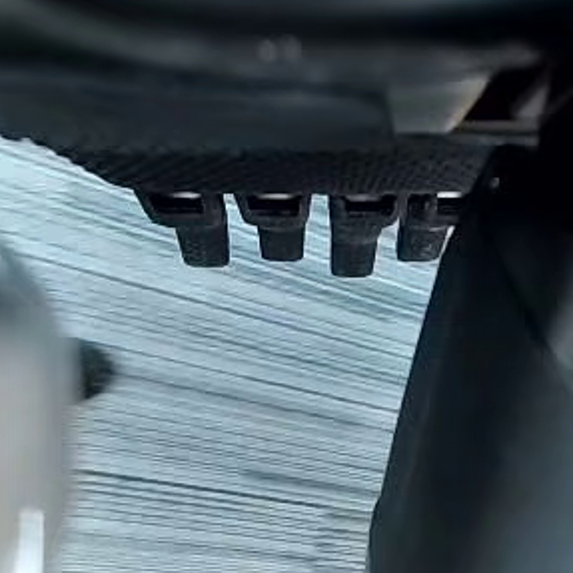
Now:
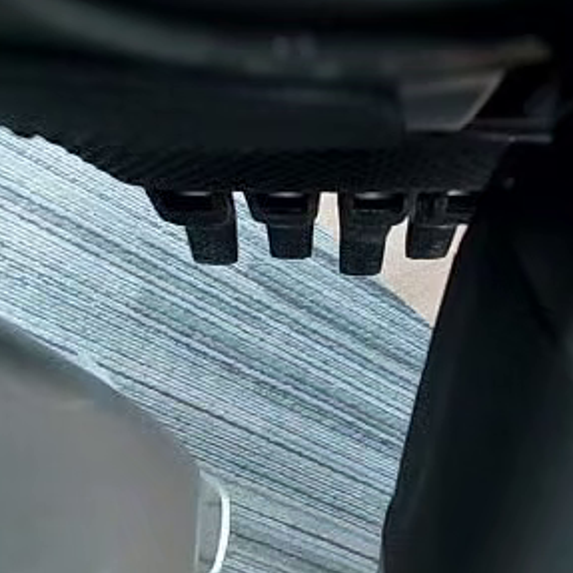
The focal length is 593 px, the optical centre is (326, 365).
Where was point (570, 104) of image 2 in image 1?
on the gripper
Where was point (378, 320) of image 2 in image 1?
hidden
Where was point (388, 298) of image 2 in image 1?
hidden
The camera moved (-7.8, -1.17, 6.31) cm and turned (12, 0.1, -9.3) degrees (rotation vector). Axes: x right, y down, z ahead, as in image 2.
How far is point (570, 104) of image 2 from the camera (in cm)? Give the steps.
Same point in image 1: it moves with the camera, so can't triangulate
Estimated depth ≈ 5.2 cm
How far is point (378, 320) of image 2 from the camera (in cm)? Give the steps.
Same point in image 1: hidden, so can't triangulate
Estimated depth ≈ 60.8 cm
